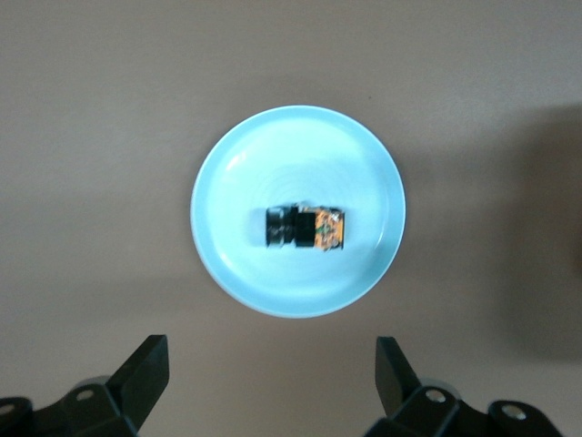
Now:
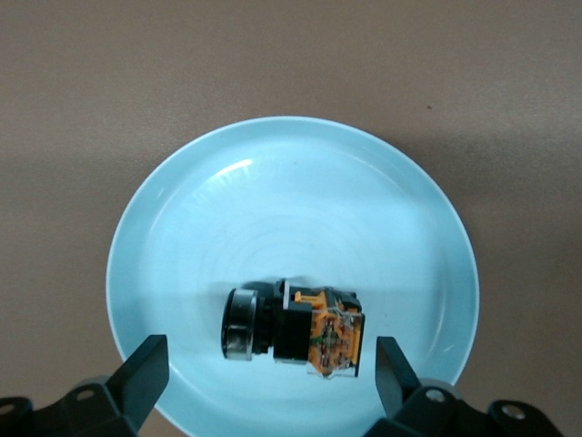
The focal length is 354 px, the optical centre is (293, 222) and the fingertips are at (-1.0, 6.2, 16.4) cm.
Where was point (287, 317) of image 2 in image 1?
[302, 216]
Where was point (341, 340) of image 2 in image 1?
[332, 229]
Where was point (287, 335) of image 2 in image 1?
[303, 227]
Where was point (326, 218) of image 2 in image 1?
[316, 164]
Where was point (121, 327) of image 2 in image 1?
[201, 238]
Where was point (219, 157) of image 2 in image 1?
[251, 134]
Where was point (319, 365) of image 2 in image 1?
[321, 245]
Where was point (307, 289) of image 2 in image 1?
[310, 207]
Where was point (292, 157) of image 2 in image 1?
[294, 129]
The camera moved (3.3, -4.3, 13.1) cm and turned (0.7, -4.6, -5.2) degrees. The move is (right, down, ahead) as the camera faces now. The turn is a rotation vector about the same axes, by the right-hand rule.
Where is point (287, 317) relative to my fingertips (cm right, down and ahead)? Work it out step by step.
In image 1: (302, 216)
Lens distortion: small
With the camera's turn undone = (302, 216) rotated by (-0.7, 4.6, 5.2) degrees = (331, 222)
Parallax in y = 222 - 317 = -95 px
Pixels from centre = 222 - 222 = 0 px
Depth = (focal length × move down - pixels from centre × move ahead) / parallax = (354 × (-4.3) - 0 × 13.1) / (-95) = (-1522.2 - 0) / (-95) = -1522.2 / (-95) = 16.0 cm
Right of the camera = (x - centre x) × depth / focal length = (287 - 293) × 16.0 / 354 = -0.3 cm
Down from the camera = (y - centre y) × depth / focal length = (317 - 222) × 16.0 / 354 = 4.3 cm
From the fingertips = (right, down, depth) - fingertips = (-0.3, 4.3, 16.0) - (-1.0, 6.2, 16.4) = (0.7, -1.9, -0.4) cm
If I closed now, would that point be between the fingertips? no
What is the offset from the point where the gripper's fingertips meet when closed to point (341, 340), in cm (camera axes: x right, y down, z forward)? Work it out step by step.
In image 1: (332, 229)
Lens distortion: small
With the camera's turn undone = (332, 229) rotated by (-0.7, 4.6, 5.2) degrees = (360, 238)
Parallax in y = 238 - 340 = -102 px
Pixels from centre = 238 - 222 = 16 px
Depth = (focal length × move down - pixels from centre × move ahead) / parallax = (354 × (-4.3) - 16 × 13.1) / (-102) = (-1522.2 - 209.6) / (-102) = -1731.8 / (-102) = 17.0 cm
Right of the camera = (x - centre x) × depth / focal length = (341 - 293) × 17.0 / 354 = 2.3 cm
Down from the camera = (y - centre y) × depth / focal length = (340 - 222) × 17.0 / 354 = 5.7 cm
From the fingertips = (right, down, depth) - fingertips = (2.3, 5.7, 17.0) - (-1.0, 6.2, 16.4) = (3.3, -0.5, 0.6) cm
If I closed now, would that point be between the fingertips? maybe
